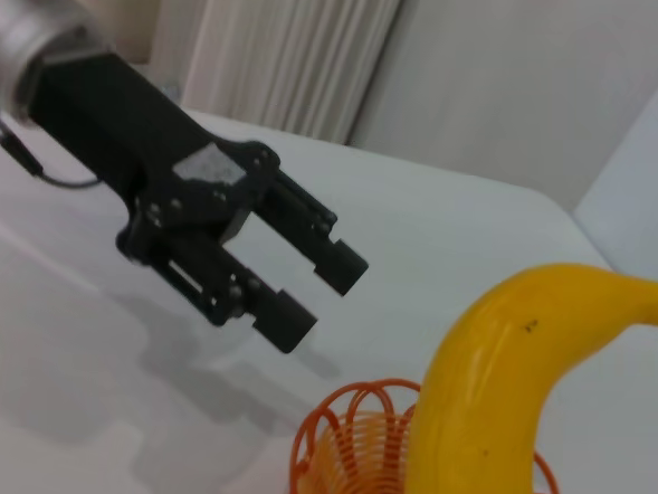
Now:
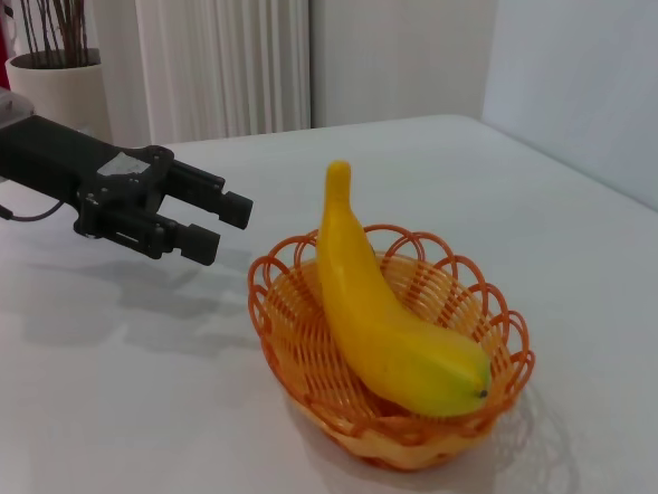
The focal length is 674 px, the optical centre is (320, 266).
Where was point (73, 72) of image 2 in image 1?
out of view
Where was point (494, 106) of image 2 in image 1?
[597, 212]
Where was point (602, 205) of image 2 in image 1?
out of view
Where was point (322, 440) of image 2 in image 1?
out of view
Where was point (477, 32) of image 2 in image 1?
[589, 93]
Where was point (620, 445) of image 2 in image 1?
out of view
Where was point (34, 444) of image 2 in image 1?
out of view
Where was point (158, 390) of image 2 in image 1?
out of view
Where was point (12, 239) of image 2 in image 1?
[21, 200]
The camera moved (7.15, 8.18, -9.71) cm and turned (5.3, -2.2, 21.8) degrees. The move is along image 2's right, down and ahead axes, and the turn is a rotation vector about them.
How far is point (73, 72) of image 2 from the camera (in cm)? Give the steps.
Same point in image 1: out of view, so can't triangulate
Depth ≈ 187.2 cm
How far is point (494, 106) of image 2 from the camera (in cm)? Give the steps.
Same point in image 1: (597, 212)
Lens distortion: small
Without the rotation = (597, 212) rotated by (-5.3, 2.2, -21.8) degrees = (595, 168)
Parallax in x = 595 - 494 = 101 px
Pixels from centre = 595 - 320 = 275 px
Depth = (focal length × move right - pixels from centre × move ahead) / parallax = (674 × 7.15 - 275 × (-9.71)) / 101 = (4819.1 - (-2670.25)) / 101 = 7489.35 / 101 = 74.2 cm
